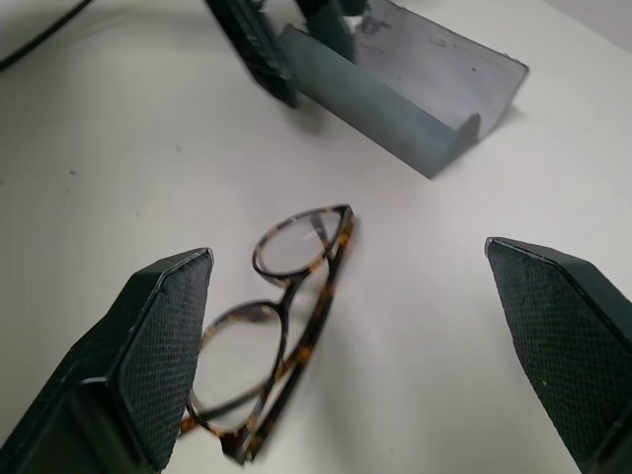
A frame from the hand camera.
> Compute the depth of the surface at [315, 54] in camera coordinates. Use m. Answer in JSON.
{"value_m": 0.276}
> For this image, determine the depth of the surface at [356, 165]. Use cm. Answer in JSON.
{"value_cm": 25.3}
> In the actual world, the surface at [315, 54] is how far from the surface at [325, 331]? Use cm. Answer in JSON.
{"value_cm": 19.8}
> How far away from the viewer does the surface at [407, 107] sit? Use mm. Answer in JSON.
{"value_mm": 251}
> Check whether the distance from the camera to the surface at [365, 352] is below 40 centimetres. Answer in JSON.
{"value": true}
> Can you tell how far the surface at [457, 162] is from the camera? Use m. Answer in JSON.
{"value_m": 0.267}
